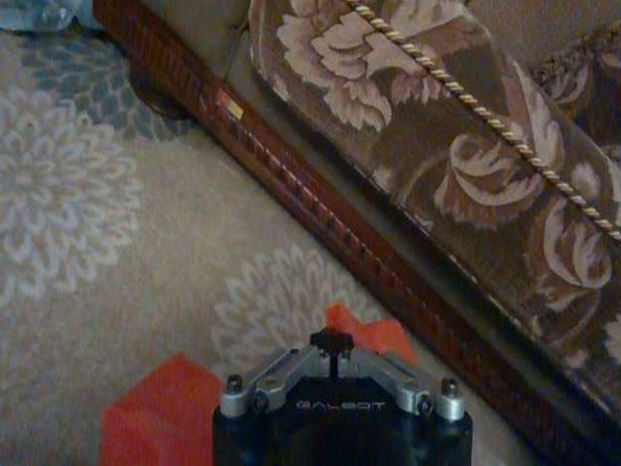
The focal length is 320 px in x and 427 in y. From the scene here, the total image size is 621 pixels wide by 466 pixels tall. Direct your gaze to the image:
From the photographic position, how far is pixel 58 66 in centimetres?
63.3

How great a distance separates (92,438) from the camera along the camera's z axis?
0.406m

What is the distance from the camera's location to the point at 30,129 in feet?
1.794

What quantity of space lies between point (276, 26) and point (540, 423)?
2.728ft

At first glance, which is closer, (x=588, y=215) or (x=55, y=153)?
(x=588, y=215)

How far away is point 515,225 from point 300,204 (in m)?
0.381

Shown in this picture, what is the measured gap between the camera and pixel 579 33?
103.3 centimetres

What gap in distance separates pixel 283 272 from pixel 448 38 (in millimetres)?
437

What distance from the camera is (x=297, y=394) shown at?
0.470 ft

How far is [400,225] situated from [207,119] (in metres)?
0.415

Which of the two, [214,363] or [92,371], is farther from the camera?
[214,363]

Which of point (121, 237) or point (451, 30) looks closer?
point (451, 30)

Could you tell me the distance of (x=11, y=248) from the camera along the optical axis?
45.4 cm

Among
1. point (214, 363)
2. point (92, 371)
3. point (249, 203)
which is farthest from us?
point (249, 203)

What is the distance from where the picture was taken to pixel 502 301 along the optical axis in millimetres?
521

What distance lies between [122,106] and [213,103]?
0.207 m

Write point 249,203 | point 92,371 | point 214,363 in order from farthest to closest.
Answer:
1. point 249,203
2. point 214,363
3. point 92,371

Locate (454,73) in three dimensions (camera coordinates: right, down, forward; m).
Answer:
(0.198, -0.164, 0.438)

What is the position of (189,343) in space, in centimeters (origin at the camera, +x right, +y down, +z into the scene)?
(-19.7, 13.3, 52.0)

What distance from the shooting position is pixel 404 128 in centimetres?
46.7

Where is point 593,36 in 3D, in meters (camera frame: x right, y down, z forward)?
(0.818, -0.427, 0.917)

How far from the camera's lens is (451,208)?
490mm

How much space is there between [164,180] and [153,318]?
0.743 ft
